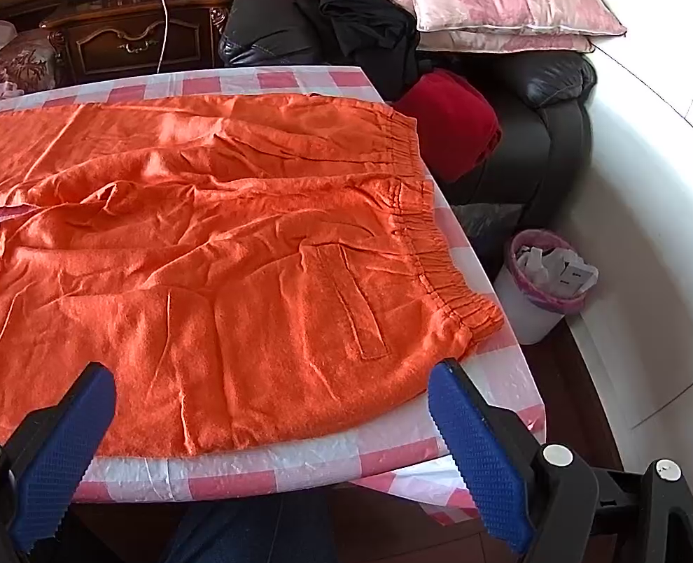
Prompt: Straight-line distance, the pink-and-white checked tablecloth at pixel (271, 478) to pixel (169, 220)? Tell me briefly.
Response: 25.2 centimeters

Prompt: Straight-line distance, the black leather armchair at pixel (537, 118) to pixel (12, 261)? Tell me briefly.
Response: 106.3 centimeters

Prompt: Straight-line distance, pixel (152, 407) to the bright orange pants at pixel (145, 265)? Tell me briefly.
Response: 13.2 centimeters

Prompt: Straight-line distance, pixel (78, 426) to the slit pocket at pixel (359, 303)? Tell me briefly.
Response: 27.9 centimeters

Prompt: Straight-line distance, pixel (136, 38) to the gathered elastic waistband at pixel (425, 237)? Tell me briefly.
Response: 111.7 centimeters

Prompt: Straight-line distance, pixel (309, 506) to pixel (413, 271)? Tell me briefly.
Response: 23.3 centimeters

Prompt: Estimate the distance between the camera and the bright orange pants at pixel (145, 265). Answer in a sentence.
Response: The depth is 34.4 centimeters.

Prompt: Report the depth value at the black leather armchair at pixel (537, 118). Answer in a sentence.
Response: It's roughly 92.2 centimeters from the lens.

